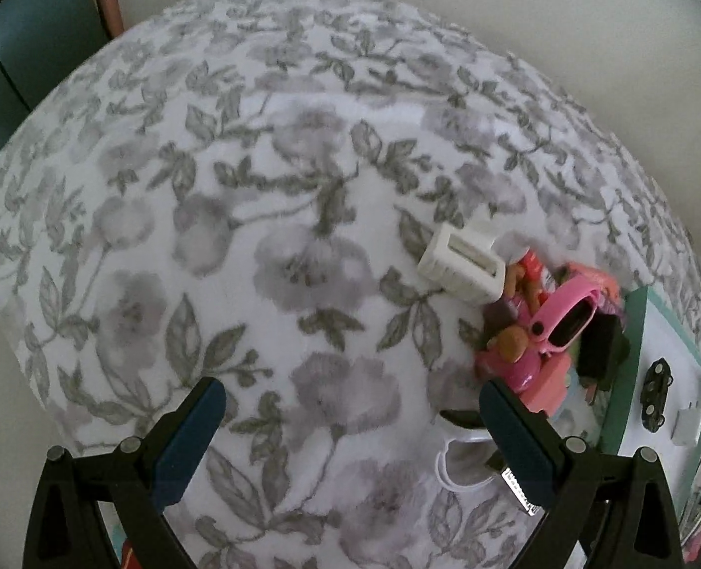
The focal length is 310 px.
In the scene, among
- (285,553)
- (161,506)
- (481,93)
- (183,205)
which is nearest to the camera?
(161,506)

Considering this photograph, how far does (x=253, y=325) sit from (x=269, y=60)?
0.281m

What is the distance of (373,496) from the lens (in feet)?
0.503

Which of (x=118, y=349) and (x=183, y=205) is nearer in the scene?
(x=118, y=349)

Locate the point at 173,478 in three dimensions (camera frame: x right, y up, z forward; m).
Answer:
(-0.049, -0.053, 0.061)

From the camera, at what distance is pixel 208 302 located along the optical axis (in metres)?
0.178

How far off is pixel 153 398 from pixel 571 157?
433 mm

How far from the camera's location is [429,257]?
178 millimetres

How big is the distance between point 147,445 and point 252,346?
4.45 inches

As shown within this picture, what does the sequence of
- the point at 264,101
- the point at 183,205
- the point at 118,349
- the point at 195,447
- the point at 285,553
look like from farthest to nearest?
the point at 264,101
the point at 183,205
the point at 118,349
the point at 285,553
the point at 195,447

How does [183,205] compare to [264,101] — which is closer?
[183,205]

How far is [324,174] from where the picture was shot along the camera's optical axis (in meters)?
0.215

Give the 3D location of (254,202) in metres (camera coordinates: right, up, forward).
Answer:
(-0.067, 0.057, 0.202)

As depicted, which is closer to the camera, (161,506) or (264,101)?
(161,506)

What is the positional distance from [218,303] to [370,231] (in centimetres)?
11.0

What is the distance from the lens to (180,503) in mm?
136

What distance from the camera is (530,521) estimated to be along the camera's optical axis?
15.1 centimetres

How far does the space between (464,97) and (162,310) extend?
342mm

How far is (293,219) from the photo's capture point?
0.661ft

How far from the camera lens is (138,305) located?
17.1cm

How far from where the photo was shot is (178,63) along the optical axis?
252 millimetres

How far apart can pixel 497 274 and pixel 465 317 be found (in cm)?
3.7

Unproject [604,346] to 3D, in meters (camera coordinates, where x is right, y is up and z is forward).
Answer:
(0.187, -0.044, 0.165)
